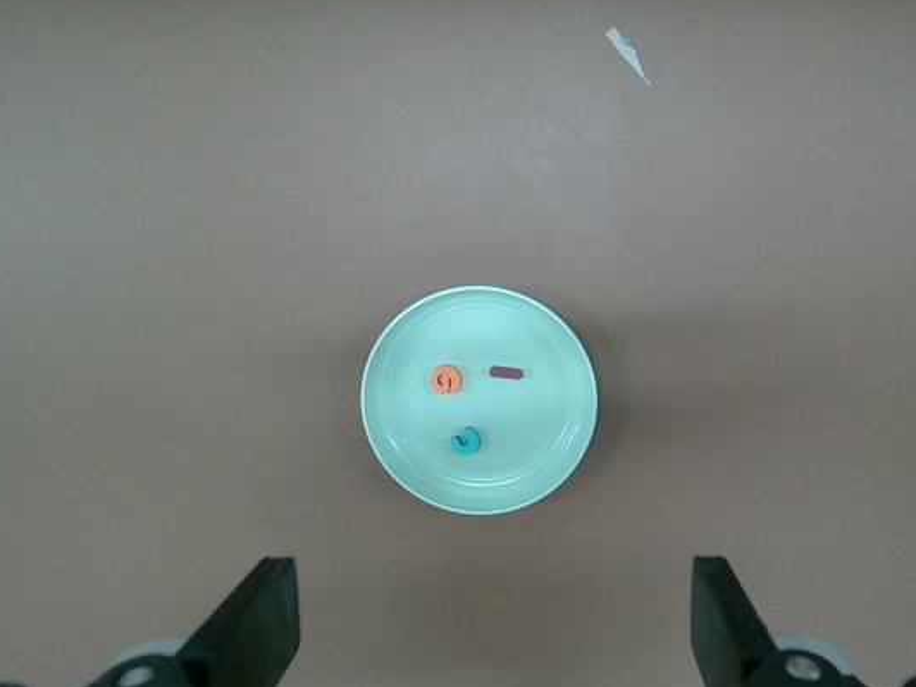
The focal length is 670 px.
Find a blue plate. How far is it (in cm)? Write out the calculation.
Position in the image: (486, 448)
Edges: (362, 400), (596, 400)
Size in the image = 596 - 362 = 234 px
Physical size ≈ 19.7 cm
Distance = focal length × physical size / size in the image = 670 × 19.7 / 234 = 56.4 cm
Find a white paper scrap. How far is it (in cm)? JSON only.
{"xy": [615, 37], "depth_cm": 54.2}
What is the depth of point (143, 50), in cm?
54.2
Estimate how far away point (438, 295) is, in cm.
54.5
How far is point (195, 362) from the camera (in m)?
0.580
